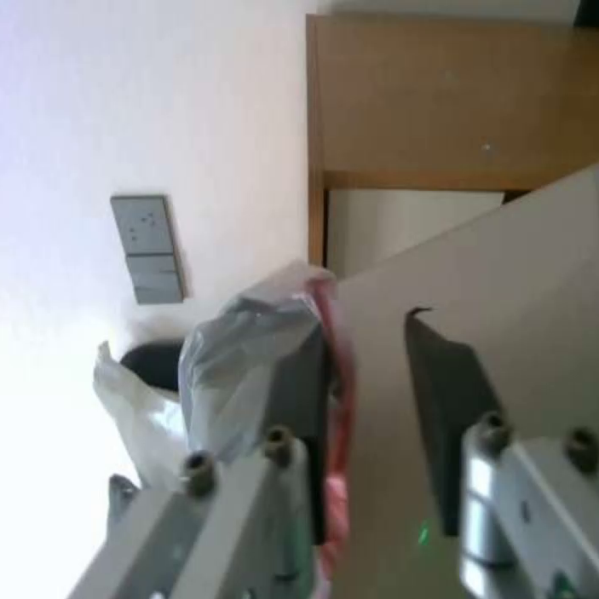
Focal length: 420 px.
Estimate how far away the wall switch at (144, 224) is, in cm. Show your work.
Actual size ≈ 8.6 cm
Edge pixels: (118, 228), (167, 221)
Size in the image = √((167 − 118)² + (228 − 221)²) = 49 px
Depth = focal length × actual size ÷ size in the image = 420 × 8.6 ÷ 49 = 73.7 cm
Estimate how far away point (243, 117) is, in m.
0.64
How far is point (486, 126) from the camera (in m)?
0.39
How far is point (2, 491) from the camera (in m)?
1.08
